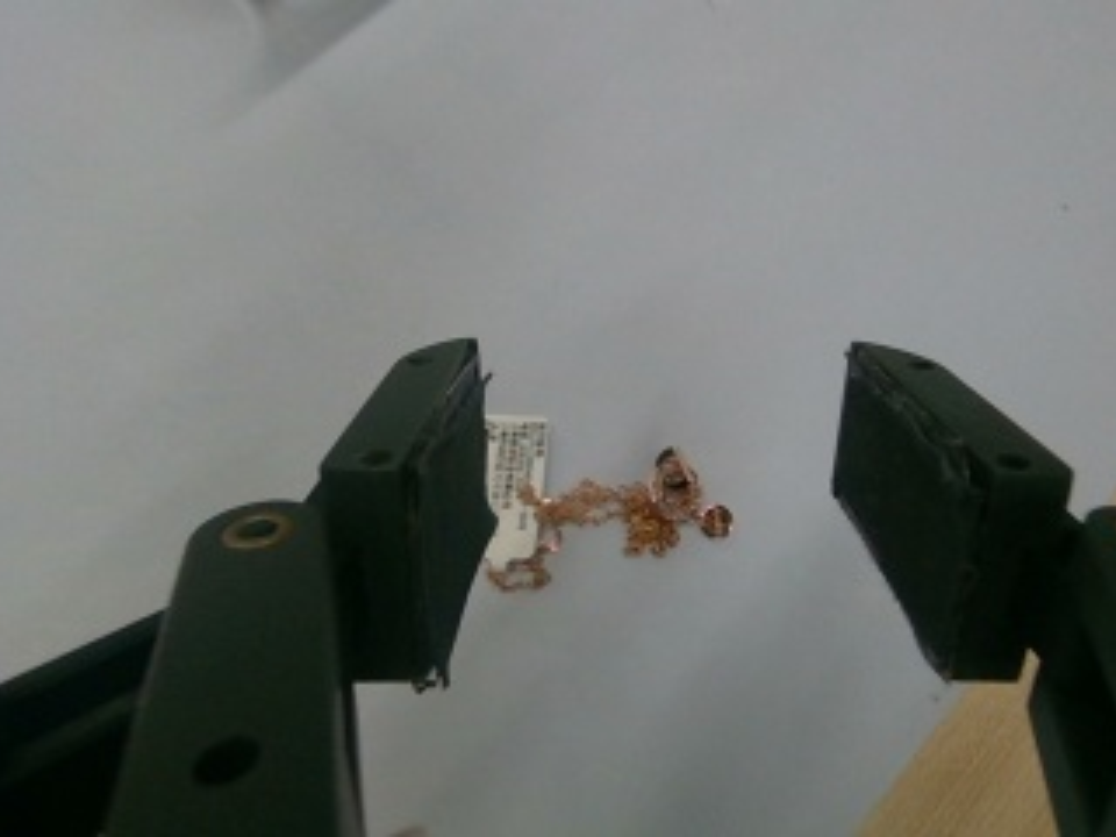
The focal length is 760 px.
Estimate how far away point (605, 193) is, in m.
0.181
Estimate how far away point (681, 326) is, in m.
0.173
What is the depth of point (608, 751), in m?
0.148
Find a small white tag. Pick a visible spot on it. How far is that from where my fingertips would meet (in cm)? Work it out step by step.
Where the fingertips would meet: pixel (647, 386), depth ≈ 10.8 cm
Small white tag: pixel (517, 434), depth ≈ 16.4 cm
Ahead = object depth − fingertip depth = 16.4 − 10.8 = 5.6 cm
Right of the fingertips ≈ -2.5 cm
Down from the fingertips ≈ 0.8 cm
Distance = √(ahead² + right² + down²) = √(5.6² + (-2.5)² + 0.8²) = 6.2 cm
